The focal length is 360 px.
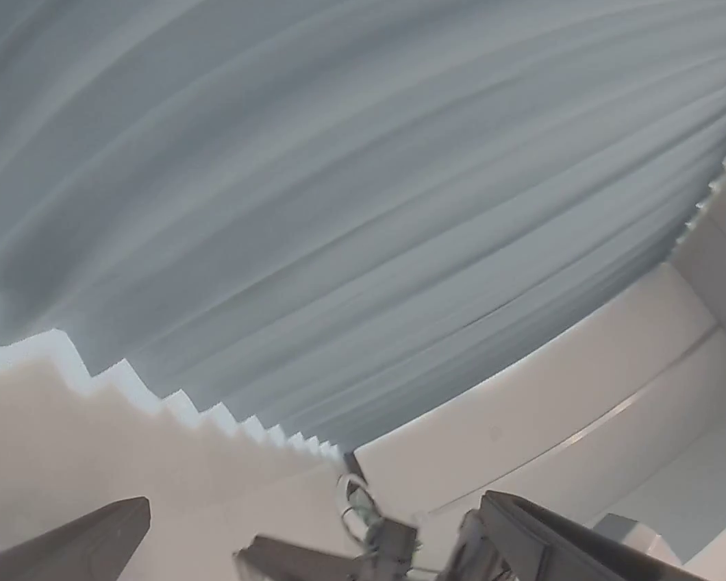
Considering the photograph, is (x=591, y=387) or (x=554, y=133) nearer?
(x=554, y=133)

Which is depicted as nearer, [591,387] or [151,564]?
[151,564]

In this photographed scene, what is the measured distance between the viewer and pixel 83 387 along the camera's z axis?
622mm

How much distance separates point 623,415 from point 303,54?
8.407 ft

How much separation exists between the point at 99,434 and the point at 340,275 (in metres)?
0.636

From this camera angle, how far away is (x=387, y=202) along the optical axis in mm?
633

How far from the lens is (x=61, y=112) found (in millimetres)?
280

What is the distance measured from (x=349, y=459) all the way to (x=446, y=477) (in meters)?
0.651

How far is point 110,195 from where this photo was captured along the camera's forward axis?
42.9 centimetres

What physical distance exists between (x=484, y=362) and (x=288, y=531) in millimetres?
1279

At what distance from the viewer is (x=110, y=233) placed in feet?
1.403

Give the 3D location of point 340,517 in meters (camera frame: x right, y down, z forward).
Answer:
(-0.085, 1.168, 1.623)

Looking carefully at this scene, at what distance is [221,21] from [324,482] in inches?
74.07

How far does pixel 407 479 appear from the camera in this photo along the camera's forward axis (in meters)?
2.109

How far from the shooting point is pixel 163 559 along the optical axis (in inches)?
21.39

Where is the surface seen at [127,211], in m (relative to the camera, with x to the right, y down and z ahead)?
(-0.324, -0.119, 0.427)

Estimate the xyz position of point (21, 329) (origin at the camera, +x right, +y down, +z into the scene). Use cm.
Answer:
(-58.4, 5.3, 44.0)

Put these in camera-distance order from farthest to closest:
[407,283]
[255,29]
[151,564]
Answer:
[407,283], [151,564], [255,29]

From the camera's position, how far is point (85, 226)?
1.408 ft

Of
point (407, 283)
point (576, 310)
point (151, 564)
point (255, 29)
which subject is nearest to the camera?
point (255, 29)

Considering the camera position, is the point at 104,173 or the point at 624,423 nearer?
the point at 104,173

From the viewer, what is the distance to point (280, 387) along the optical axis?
1.103 metres

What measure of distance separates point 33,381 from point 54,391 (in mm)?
51
